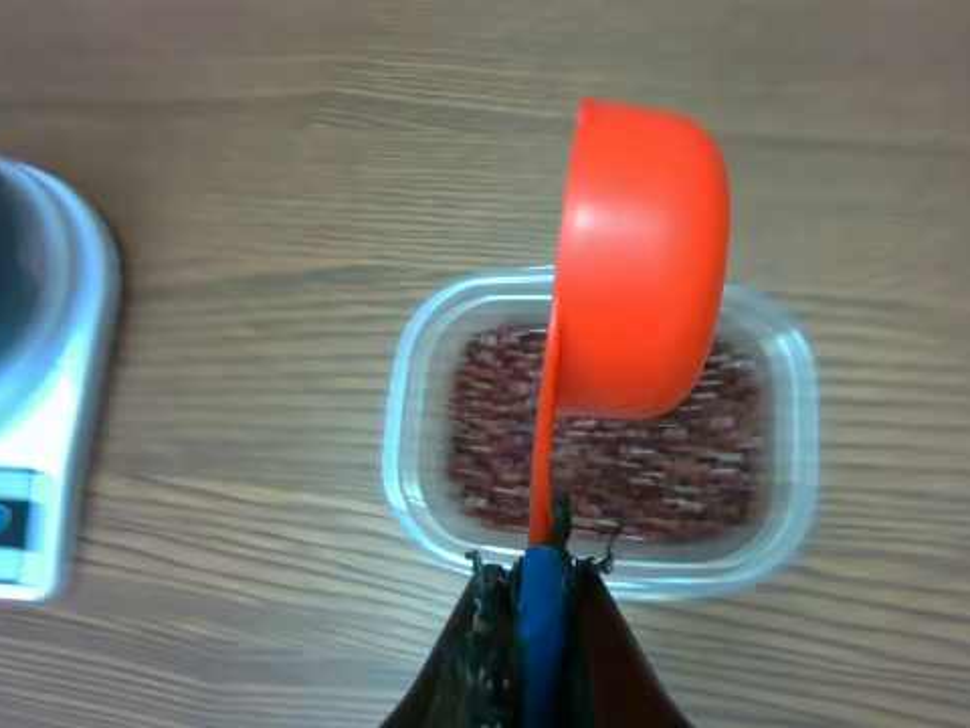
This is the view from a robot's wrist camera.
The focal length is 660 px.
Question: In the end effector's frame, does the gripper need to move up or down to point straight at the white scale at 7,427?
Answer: Down

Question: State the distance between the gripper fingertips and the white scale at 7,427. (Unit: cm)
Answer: 35.3 centimeters

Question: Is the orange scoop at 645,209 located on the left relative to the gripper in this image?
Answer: No

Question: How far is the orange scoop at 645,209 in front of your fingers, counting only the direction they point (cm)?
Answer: 5.3 centimeters

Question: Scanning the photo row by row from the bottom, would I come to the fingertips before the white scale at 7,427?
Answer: Yes

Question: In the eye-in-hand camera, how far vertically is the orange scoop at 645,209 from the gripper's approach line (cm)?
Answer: 4.6 centimeters up

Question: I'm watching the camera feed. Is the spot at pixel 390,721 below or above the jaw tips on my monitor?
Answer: Below

